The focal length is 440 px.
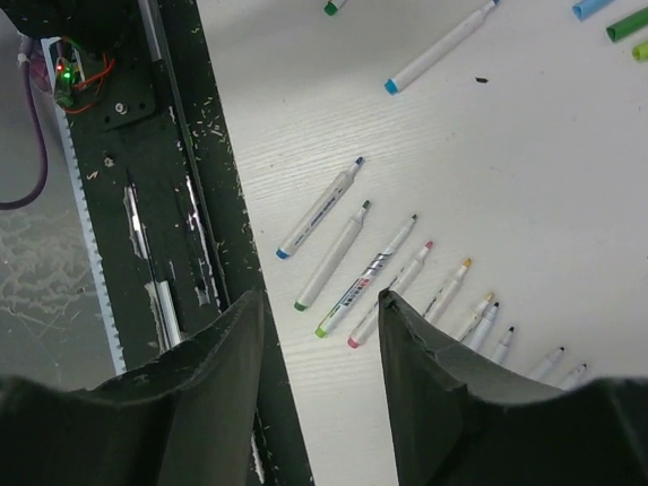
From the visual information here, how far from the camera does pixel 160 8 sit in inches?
17.02

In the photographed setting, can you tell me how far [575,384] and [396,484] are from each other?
0.17m

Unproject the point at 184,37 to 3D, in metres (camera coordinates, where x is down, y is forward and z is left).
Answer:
(-0.199, 0.427, 0.135)

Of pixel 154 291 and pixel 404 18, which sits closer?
pixel 404 18

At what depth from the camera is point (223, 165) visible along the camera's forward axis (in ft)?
1.38

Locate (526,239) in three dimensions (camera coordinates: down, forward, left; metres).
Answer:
(-0.003, 0.349, -0.161)

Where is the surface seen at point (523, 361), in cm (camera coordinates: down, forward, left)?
(9.4, 34.9, -15.9)

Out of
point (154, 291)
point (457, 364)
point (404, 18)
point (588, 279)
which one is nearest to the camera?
point (457, 364)

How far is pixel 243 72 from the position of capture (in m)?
0.40

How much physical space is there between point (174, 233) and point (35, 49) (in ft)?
0.82

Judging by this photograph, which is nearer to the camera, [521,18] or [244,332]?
[244,332]

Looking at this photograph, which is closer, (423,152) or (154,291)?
(423,152)

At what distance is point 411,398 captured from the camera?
0.287 ft

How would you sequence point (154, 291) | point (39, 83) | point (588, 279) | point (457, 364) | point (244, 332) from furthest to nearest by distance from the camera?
1. point (39, 83)
2. point (154, 291)
3. point (588, 279)
4. point (244, 332)
5. point (457, 364)

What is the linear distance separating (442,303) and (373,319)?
0.06 meters

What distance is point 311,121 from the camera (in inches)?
15.32

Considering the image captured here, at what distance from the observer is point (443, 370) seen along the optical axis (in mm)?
82

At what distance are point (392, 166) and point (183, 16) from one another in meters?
0.25

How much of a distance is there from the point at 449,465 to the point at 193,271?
1.249 feet

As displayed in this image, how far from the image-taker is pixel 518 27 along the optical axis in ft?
1.15

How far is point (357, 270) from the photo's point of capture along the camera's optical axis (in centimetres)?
38.0

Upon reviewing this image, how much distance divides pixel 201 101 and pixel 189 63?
0.128 feet

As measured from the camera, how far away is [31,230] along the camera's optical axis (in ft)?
1.49
